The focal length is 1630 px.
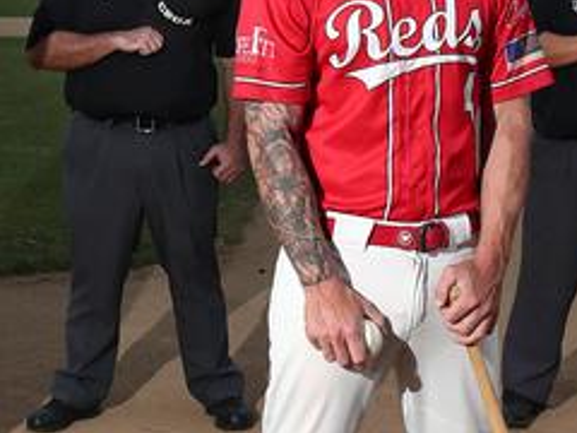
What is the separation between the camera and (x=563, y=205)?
21.5 feet

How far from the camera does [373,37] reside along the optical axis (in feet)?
11.7

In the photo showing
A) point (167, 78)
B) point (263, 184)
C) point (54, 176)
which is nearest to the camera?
point (263, 184)

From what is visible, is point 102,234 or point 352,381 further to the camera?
point 102,234

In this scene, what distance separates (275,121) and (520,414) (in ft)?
10.6

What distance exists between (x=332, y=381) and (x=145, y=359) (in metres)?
4.21

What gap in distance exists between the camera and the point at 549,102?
6.58m

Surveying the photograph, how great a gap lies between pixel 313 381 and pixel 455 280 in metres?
0.39

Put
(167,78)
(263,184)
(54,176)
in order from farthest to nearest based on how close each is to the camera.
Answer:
(54,176)
(167,78)
(263,184)

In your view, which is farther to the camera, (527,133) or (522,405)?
(522,405)

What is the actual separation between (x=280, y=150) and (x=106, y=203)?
3.13 meters

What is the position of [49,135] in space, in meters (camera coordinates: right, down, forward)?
(-2.37, -0.80, 16.48)

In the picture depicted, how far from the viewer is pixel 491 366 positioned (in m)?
3.85

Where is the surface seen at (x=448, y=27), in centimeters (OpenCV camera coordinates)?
(36, -42, 362)

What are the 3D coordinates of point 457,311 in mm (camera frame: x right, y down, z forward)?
(376, 211, 3607)

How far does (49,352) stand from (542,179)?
2.66m

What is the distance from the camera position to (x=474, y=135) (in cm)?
377

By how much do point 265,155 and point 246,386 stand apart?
148 inches

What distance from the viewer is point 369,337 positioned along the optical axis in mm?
3590

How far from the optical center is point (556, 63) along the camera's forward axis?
6.42 meters

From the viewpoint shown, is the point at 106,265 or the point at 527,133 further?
the point at 106,265

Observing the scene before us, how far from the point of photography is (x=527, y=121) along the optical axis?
12.5 ft

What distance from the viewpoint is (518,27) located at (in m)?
3.78
